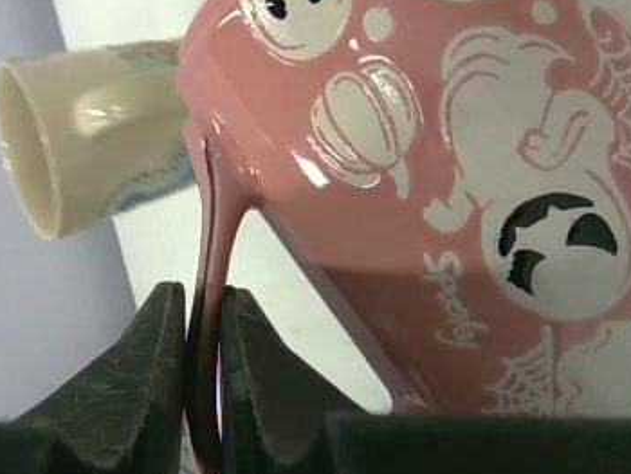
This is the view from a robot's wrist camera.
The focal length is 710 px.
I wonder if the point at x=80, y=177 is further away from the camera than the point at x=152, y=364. Yes.
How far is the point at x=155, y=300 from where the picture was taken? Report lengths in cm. 12.7 cm.
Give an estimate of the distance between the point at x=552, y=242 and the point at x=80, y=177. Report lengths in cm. 24.9 cm.
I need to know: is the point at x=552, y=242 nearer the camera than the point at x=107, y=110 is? Yes.
